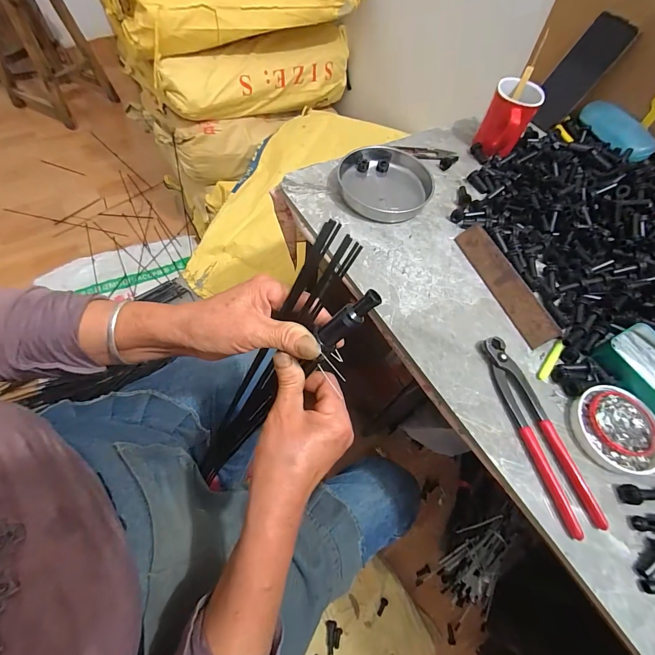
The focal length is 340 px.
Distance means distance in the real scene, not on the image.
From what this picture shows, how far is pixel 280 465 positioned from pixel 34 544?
0.153 m

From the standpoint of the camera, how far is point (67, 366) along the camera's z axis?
0.954 ft

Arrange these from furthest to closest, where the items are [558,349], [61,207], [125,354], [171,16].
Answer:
[61,207] → [171,16] → [558,349] → [125,354]

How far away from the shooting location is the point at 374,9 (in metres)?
1.066

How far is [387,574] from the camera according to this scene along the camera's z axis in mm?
927

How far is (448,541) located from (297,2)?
157.2 cm

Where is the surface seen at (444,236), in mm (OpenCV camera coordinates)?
(170, -132, 487)

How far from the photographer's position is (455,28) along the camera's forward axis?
3.381ft

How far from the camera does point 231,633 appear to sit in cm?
21.9

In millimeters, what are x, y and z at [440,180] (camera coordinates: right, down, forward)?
(186, -242, 555)

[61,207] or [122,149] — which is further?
[122,149]

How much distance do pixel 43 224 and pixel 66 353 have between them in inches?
67.55

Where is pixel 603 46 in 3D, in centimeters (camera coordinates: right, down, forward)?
(49.0, -49.7, 59.4)

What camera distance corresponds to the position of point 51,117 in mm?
1935

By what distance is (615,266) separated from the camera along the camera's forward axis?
46.7 cm

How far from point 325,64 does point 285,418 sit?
50.19 inches

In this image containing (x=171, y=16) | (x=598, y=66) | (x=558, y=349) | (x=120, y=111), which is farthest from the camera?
(x=120, y=111)

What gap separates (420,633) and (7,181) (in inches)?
99.23

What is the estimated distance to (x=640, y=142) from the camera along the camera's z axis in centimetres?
57.3

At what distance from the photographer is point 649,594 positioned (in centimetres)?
29.9

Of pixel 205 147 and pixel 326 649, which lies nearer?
pixel 326 649

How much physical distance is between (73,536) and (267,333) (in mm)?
187

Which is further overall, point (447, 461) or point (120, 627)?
point (447, 461)
